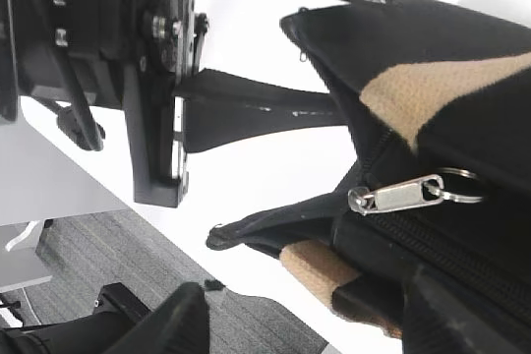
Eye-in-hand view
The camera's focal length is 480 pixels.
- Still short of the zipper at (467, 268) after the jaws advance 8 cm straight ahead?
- No.
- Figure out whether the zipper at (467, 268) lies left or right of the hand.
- Right for the zipper at (467, 268).
